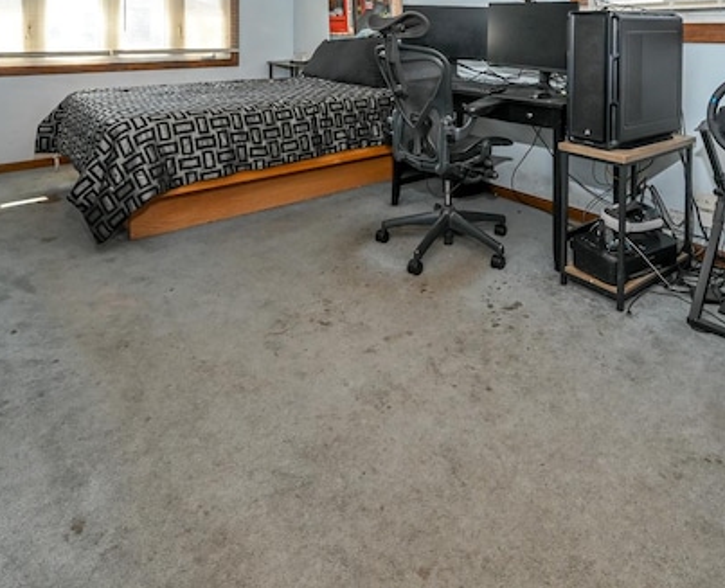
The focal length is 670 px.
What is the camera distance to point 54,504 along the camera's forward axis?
169cm

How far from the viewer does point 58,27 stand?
17.8 feet

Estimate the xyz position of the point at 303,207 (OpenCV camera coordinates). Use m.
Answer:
(-0.38, -0.56, 4.34)

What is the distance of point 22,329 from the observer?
106 inches

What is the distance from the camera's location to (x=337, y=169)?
4.60m

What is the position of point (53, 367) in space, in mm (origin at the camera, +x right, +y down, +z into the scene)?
(-1058, 252, 2384)

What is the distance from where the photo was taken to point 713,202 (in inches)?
125

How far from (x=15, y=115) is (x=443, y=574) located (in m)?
5.32

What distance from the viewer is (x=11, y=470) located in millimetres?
1832

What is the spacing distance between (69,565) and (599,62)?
245cm

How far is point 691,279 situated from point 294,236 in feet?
6.81

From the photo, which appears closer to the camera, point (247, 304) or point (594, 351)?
point (594, 351)

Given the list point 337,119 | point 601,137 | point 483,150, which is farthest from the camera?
point 337,119

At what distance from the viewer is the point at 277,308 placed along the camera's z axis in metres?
2.85

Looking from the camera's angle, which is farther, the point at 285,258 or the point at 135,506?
the point at 285,258

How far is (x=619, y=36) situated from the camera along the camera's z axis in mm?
2543

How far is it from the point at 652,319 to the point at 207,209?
8.61 feet

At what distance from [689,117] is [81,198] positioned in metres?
3.10

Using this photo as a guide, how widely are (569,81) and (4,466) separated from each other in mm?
2426

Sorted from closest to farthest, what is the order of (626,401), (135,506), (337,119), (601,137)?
(135,506) < (626,401) < (601,137) < (337,119)

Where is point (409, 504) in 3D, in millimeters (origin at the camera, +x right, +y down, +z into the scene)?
(117, 512, 1636)

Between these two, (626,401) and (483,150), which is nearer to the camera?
(626,401)

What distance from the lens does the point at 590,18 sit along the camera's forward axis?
2597 mm
